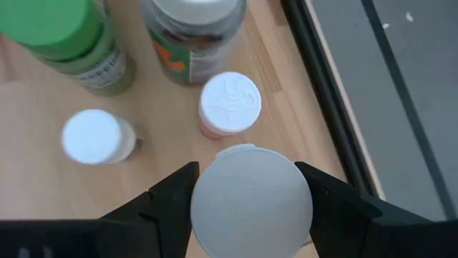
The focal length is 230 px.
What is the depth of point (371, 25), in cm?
117.3
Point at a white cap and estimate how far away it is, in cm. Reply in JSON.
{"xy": [229, 102], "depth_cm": 14.3}
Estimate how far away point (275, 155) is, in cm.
9.6
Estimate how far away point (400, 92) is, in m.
1.165
